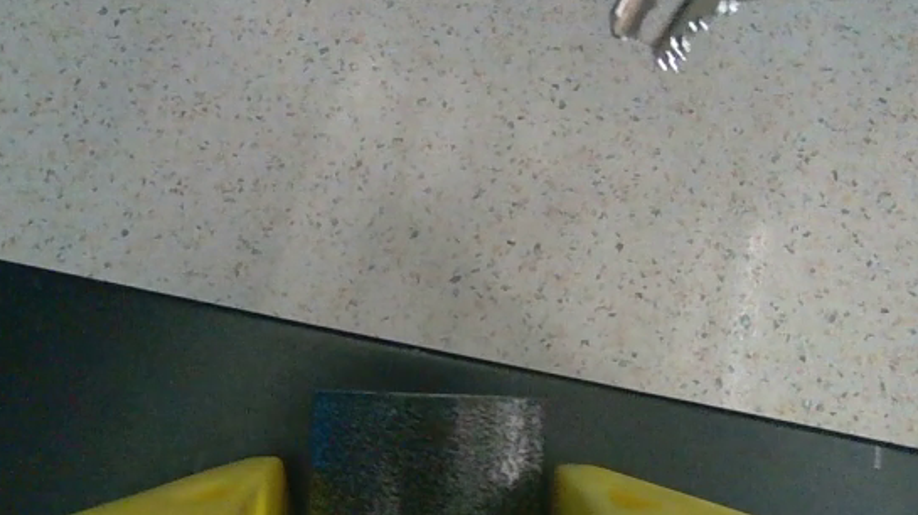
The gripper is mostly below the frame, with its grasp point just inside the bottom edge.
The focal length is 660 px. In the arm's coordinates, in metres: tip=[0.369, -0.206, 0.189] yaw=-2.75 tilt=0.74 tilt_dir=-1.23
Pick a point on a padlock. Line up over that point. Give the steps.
Padlock: at (423, 514)
Where the gripper would land: (414, 499)
Gap right in the image ≈ 0.001 m
Gap up in the image ≈ -0.001 m
Image right, in the arm's axes = (cos(yaw), sin(yaw)) = (cos(-2.75), sin(-2.75)) = (-0.924, -0.382)
Image up, in the arm's axes = (-sin(yaw), cos(yaw)) = (0.382, -0.924)
Move = gap right × image right + gap up × image up = 0.001 × (-0.924, -0.382) + (-0.001) × (0.382, -0.924) = (-0.001, 0.001) m
Target = tip + move = (0.369, -0.206) + (-0.001, 0.001) = (0.368, -0.205) m
Length of the move = √((-0.001)² + 0.001²) = 0.001 m
Lined up before the move (within 0.02 m)? 0.001 < 0.02, so yes
